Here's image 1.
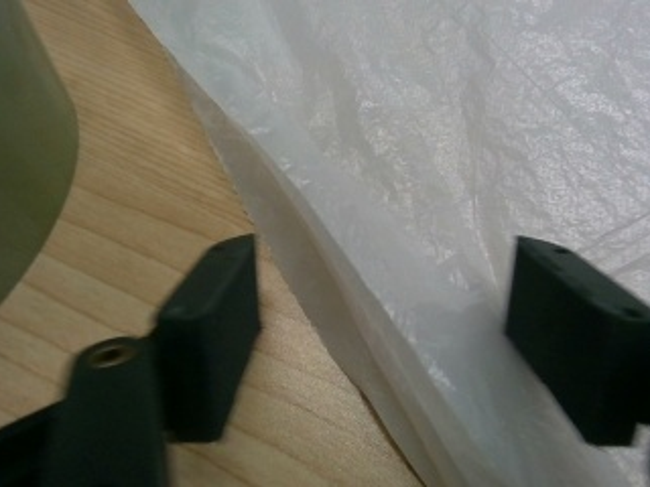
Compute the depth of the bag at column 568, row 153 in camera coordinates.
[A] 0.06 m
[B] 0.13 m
[B] 0.13 m
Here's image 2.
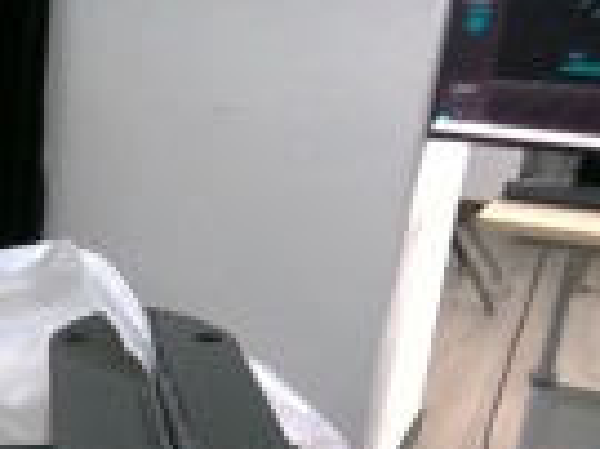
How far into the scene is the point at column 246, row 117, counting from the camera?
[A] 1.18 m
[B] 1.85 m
[B] 1.85 m
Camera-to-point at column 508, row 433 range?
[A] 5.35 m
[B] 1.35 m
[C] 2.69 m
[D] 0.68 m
[C] 2.69 m
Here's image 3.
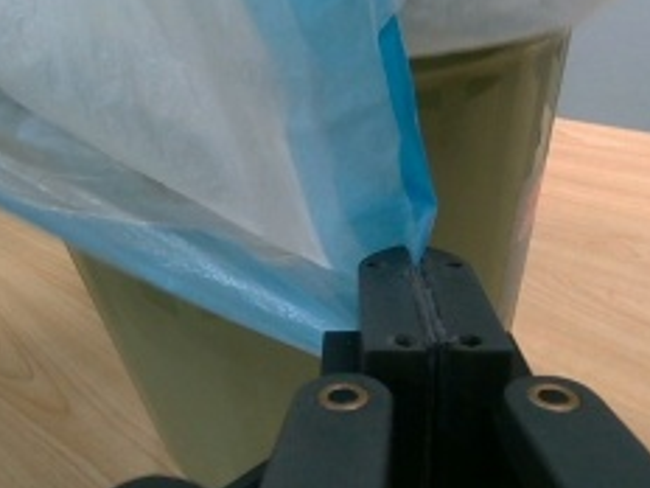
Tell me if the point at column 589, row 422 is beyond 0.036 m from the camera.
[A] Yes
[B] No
[A] Yes
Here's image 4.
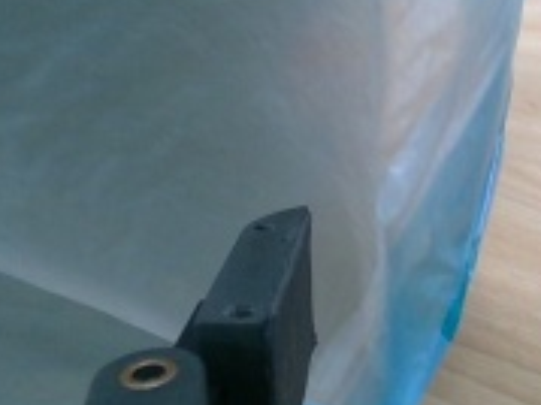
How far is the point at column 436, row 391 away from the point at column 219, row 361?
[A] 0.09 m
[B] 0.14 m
[B] 0.14 m
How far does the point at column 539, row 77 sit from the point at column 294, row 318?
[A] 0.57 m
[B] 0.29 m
[B] 0.29 m
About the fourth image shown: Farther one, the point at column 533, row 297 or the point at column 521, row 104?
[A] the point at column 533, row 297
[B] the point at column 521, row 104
[B] the point at column 521, row 104
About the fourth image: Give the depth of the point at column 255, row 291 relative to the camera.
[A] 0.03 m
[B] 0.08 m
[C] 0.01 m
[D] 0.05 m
[B] 0.08 m
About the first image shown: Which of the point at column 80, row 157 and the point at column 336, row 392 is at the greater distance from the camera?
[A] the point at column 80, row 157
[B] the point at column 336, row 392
[A] the point at column 80, row 157
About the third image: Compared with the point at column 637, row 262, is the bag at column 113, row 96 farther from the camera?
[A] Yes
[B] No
[B] No
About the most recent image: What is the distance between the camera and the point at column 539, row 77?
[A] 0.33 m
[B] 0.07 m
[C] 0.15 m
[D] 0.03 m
[A] 0.33 m
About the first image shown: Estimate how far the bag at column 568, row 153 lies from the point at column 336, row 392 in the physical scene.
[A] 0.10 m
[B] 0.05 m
[A] 0.10 m
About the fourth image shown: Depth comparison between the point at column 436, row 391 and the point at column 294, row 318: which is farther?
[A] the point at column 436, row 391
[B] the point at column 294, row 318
[A] the point at column 436, row 391
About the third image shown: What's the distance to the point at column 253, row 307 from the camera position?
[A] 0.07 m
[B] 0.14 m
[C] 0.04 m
[B] 0.14 m
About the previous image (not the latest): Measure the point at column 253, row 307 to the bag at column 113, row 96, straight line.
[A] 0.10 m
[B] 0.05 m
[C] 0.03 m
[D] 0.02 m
[B] 0.05 m
